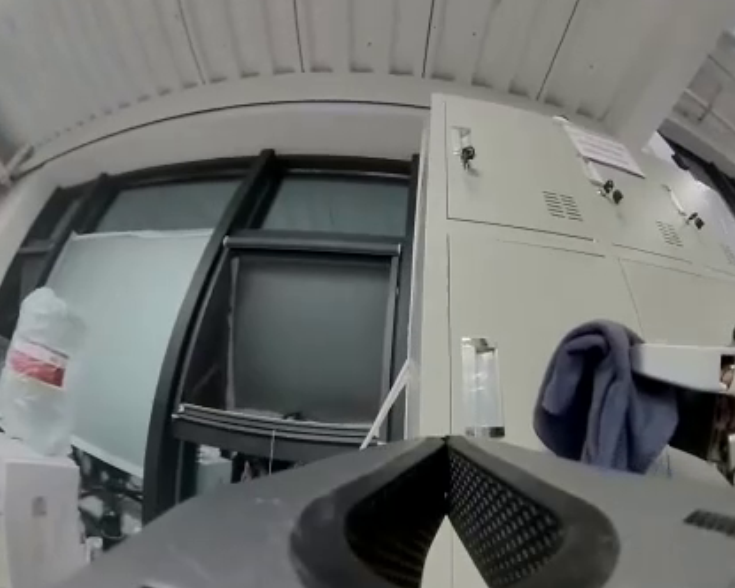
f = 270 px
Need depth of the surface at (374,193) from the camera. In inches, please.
roughly 63.6 in

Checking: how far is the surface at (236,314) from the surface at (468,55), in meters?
roughly 1.855 m

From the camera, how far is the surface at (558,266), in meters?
roughly 0.311 m

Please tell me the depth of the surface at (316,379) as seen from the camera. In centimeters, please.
roughly 109.9 cm

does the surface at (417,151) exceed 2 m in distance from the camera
no

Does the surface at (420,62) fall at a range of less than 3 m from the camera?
yes

